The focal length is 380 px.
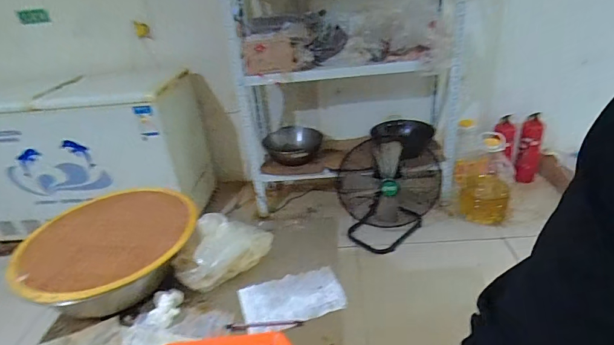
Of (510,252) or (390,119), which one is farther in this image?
(390,119)

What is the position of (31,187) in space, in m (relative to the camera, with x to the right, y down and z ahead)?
(-1.551, 0.081, 2.157)

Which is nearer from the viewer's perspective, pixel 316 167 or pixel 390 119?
pixel 316 167

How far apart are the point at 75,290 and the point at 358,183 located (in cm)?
174.6

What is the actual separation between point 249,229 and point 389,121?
6.071 feet

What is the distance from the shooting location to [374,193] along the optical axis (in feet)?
7.055

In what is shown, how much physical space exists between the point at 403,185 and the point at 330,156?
47.5 centimetres

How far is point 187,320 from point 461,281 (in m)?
1.502

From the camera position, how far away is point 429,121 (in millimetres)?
2526

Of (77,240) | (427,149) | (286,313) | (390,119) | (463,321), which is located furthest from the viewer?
(390,119)

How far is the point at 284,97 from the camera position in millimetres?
2618

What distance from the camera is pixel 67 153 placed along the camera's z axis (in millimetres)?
2062

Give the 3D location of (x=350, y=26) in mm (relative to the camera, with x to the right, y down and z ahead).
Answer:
(236, -796, 2096)

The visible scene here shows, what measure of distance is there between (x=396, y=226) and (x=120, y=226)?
1.609m

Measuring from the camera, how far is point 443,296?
5.907ft

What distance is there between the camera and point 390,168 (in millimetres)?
2126

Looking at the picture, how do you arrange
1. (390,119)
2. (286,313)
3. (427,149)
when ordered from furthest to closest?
(390,119), (427,149), (286,313)

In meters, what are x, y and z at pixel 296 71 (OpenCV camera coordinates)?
(-0.055, -0.531, 2.017)

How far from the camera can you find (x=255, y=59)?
2009 millimetres

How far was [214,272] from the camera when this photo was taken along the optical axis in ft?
2.636

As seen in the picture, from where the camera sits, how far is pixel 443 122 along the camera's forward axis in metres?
2.300

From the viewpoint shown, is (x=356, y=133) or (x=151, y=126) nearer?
(x=151, y=126)

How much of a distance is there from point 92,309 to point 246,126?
1757 mm
